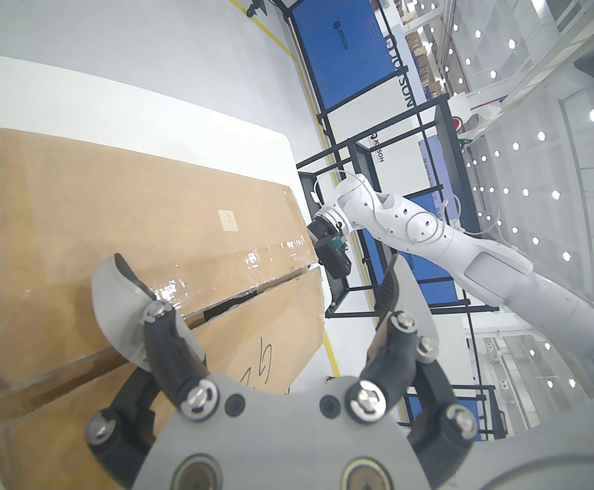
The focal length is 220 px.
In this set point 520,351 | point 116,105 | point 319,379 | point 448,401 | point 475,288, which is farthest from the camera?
point 520,351

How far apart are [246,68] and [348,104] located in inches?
58.12

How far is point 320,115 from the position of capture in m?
2.840

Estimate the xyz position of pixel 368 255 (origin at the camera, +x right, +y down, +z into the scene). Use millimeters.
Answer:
(1132, 88, 2974)

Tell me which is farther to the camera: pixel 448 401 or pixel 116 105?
pixel 116 105

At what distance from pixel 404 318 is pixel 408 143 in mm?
3066

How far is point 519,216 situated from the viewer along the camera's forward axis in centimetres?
366.5

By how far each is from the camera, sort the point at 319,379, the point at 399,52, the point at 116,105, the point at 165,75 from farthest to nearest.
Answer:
1. the point at 399,52
2. the point at 319,379
3. the point at 165,75
4. the point at 116,105

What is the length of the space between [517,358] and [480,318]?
36.55 inches

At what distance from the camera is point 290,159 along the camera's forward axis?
27.74 inches

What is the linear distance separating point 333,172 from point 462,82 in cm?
299.0

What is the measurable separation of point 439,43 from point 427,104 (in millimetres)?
4514

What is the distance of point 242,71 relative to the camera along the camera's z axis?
5.515ft

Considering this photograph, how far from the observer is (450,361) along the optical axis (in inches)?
107.06

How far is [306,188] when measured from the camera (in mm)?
1270

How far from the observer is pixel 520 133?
336.5 cm

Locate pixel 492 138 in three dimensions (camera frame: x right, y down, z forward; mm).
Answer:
(3645, -1927, 3613)

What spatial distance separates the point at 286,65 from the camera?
7.860 ft

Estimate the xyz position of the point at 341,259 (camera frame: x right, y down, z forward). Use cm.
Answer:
(9.1, 1.7, 35.3)

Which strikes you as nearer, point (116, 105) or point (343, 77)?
point (116, 105)

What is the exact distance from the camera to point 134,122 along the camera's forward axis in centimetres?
31.0

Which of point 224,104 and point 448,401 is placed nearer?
point 448,401

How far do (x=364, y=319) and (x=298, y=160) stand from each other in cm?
197.4
